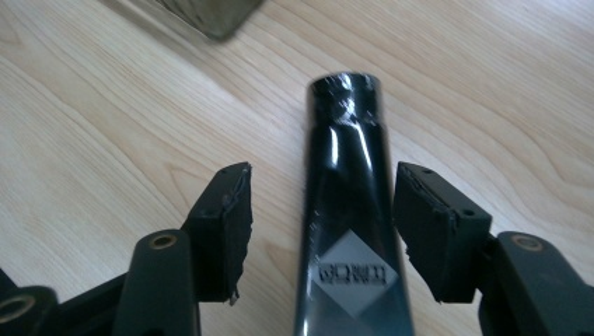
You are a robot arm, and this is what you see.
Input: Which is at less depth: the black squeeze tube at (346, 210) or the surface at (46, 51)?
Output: black squeeze tube at (346, 210)
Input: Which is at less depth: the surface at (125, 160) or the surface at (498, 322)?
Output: surface at (498, 322)
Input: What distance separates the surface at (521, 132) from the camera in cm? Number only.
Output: 16.6
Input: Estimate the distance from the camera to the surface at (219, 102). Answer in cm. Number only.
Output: 18.1
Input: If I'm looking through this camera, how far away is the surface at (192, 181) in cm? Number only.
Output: 17.1
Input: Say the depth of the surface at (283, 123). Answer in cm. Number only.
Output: 17.6
